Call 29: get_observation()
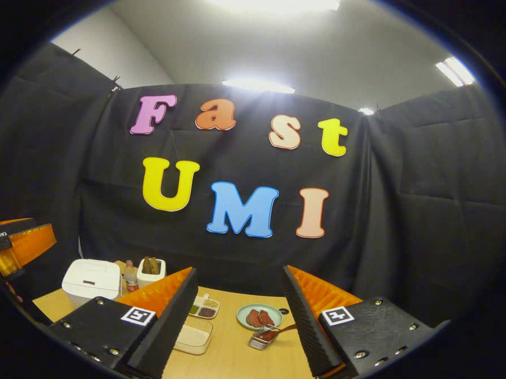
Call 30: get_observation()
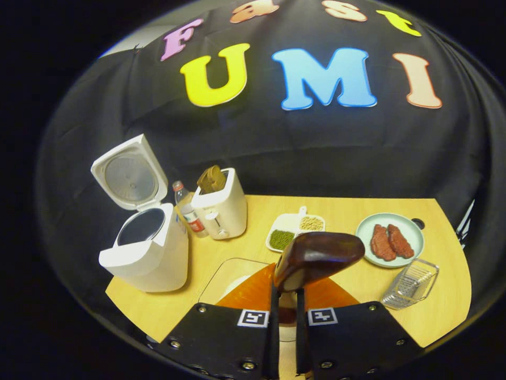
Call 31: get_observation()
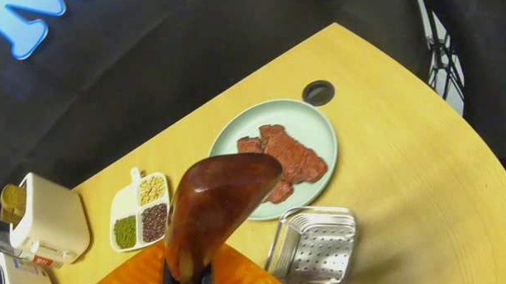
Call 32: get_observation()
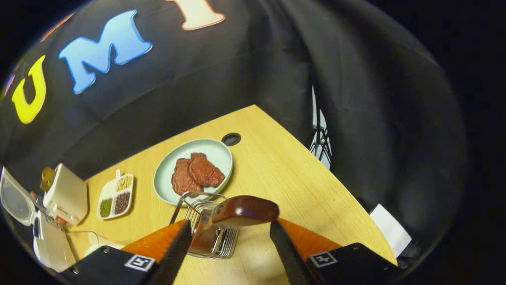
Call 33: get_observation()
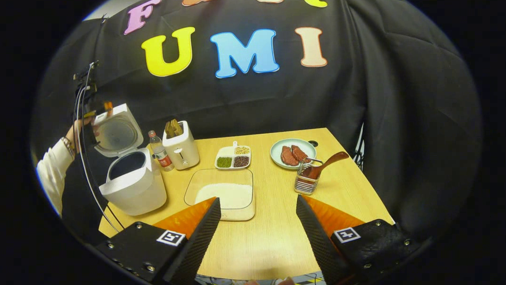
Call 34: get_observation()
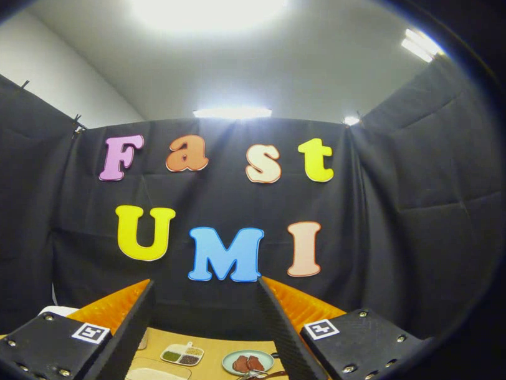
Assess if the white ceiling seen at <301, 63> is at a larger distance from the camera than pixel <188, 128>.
Yes.
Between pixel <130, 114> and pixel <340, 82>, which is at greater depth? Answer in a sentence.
It would be pixel <130, 114>.
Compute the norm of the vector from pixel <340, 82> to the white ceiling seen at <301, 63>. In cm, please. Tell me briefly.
Around 68.2 cm.
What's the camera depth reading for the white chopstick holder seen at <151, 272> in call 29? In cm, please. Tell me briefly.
Looks like 59.0 cm.
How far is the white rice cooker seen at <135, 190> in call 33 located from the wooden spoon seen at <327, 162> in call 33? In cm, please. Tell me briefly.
About 58.4 cm, straight-line.
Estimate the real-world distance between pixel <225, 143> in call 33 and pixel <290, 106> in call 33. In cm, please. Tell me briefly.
Straight line: 42.8 cm.
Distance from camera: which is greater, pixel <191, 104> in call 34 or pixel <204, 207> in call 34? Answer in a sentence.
Pixel <191, 104> in call 34 is farther.
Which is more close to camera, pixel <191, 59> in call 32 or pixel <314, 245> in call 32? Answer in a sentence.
The closer one is pixel <314, 245> in call 32.
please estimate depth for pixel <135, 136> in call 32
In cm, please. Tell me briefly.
Roughly 48.5 cm from the viewpoint.
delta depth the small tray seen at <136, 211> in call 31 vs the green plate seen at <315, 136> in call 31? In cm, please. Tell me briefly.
Around 7.2 cm, I think.
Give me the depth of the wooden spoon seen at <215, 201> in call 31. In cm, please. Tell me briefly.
Depth: 6.9 cm.
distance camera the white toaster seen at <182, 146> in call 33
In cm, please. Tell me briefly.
Looks like 55.6 cm.
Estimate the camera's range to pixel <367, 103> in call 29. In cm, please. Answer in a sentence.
The depth is 244.2 cm.
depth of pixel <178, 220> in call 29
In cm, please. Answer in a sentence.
It's roughly 85.5 cm from the lens.
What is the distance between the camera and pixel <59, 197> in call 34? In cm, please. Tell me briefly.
Approximately 78.0 cm.
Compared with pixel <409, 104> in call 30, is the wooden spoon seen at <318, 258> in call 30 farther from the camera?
No.
